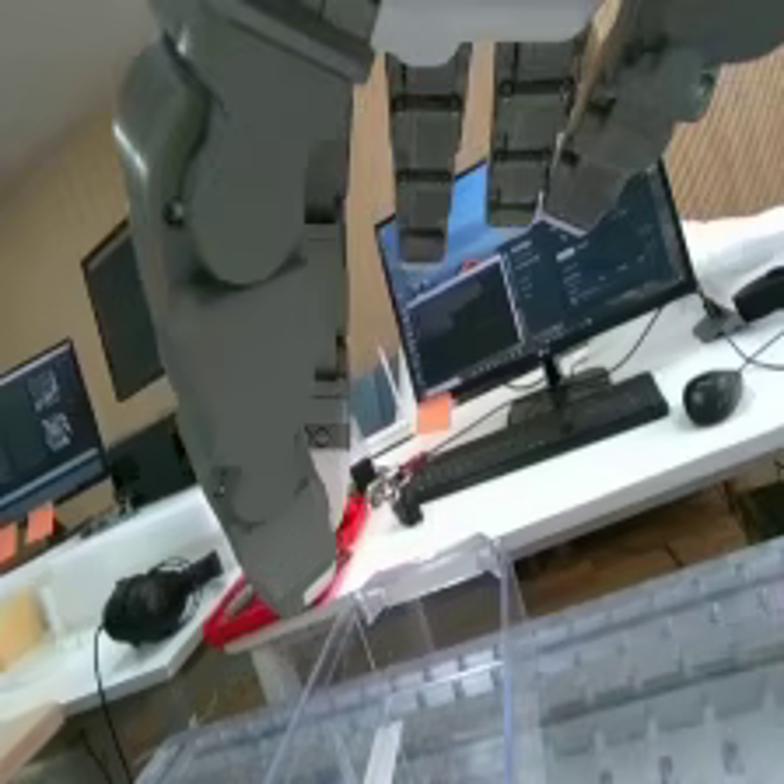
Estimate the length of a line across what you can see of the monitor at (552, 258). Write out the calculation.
Physical size ≈ 54.3 cm
Edges: (393, 303), (676, 223)
Apparent size = √((676 − 393)² + (303 − 223)²) = 294 px
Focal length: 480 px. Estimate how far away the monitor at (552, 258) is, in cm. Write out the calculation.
Distance from the camera = focal length × physical size / apparent size = 480 × 54.3 / 294 = 88.7 cm
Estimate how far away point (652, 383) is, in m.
0.76
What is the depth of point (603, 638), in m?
0.28
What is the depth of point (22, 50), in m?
2.39
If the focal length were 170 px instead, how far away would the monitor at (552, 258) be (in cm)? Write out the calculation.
Distance from the camera = focal length × physical size / apparent size = 170 × 54.3 / 294 = 31.4 cm
